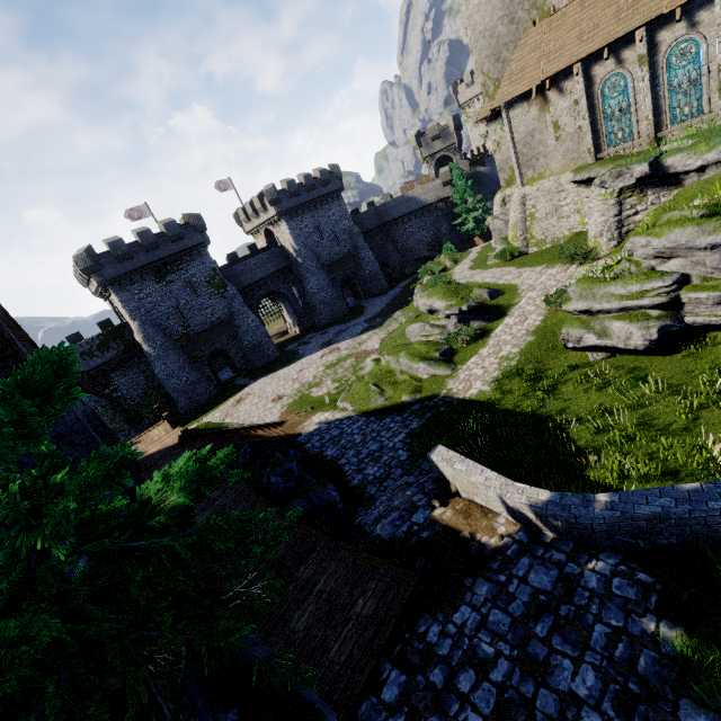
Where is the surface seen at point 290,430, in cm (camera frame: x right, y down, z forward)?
(-370, 370, 1895)

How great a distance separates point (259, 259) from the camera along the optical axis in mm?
44188

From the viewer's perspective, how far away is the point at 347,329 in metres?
40.1

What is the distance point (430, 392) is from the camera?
1655 centimetres

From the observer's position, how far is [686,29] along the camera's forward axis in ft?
58.6

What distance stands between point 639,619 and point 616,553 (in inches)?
44.5

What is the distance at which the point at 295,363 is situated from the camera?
3612 centimetres

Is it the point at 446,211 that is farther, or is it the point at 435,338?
the point at 446,211

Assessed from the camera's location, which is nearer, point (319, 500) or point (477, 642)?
point (477, 642)

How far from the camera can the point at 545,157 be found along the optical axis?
24.9m

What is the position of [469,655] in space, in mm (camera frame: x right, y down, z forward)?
(1661, 4501, 5508)

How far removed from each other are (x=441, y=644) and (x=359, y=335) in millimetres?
30488

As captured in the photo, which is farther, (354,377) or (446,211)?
(446,211)

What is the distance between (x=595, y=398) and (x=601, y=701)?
9.53 m

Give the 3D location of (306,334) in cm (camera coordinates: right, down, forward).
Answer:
(-692, -342, 4662)

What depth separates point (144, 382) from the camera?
123ft

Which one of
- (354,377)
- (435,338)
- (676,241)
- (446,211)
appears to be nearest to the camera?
(676,241)

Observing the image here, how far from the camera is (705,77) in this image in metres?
18.2

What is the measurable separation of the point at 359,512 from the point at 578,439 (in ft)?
23.2

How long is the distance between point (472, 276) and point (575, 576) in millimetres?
26359

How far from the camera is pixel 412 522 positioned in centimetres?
813

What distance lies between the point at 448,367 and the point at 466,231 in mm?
35987

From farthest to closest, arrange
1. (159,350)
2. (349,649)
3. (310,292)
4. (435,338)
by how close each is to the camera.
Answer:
(310,292) > (159,350) > (435,338) > (349,649)
